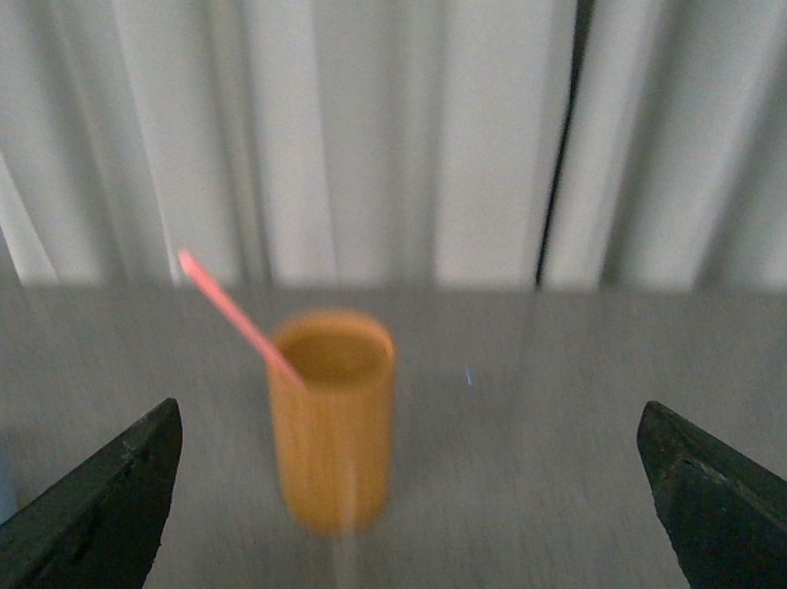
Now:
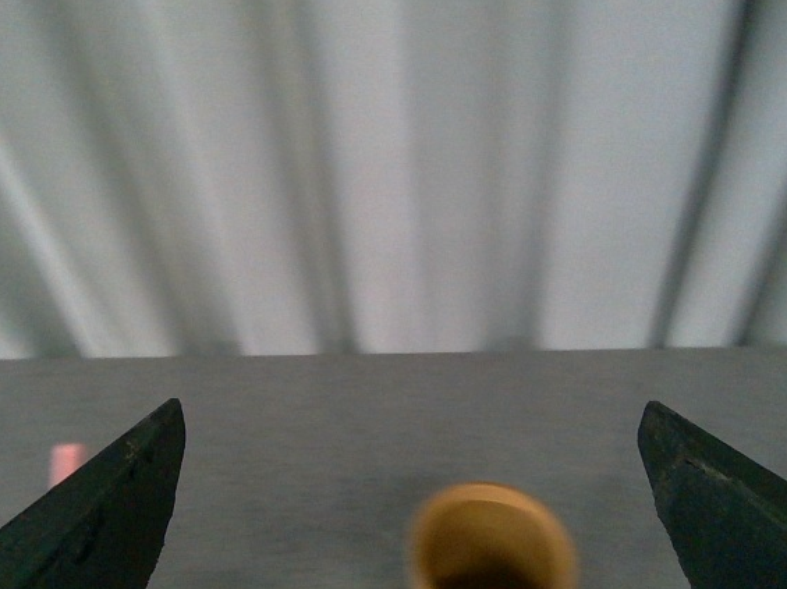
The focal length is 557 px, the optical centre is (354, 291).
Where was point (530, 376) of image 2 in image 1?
[423, 299]
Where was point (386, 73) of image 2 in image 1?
[295, 6]
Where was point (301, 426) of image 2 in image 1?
[215, 332]
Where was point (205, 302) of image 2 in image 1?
[137, 234]
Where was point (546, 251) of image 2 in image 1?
[437, 184]
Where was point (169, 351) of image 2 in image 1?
[98, 277]
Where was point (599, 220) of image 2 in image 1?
[478, 154]
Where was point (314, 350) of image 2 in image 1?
[234, 279]
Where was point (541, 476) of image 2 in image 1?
[421, 365]
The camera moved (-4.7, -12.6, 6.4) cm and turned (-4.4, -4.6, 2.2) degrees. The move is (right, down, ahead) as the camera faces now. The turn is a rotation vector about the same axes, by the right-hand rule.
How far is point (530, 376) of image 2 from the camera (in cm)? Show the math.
In image 1: (423, 299)
Lens distortion: small
With the camera's turn undone = (423, 299) rotated by (4.4, 4.6, -2.2) degrees = (469, 252)
Disparity in y = 252 - 376 = -124 px
Pixels from centre = 252 - 291 = -39 px
Depth = (focal length * move down - pixels from centre * move ahead) / disparity = (557 * (-12.6) - (-39) * 6.4) / (-124) = (-7018.2 - (-249.6)) / (-124) = -6768.6 / (-124) = 54.6 cm
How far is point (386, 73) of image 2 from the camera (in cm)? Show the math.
In image 1: (295, 6)
Lens distortion: small
With the camera's turn undone = (295, 6) rotated by (4.4, 4.6, -2.2) degrees = (326, -47)
Disparity in y = -47 - 73 = -120 px
Pixels from centre = -47 - 291 = -338 px
Depth = (focal length * move down - pixels from centre * move ahead) / disparity = (557 * (-12.6) - (-338) * 6.4) / (-120) = (-7018.2 - (-2163.2)) / (-120) = -4855 / (-120) = 40.5 cm
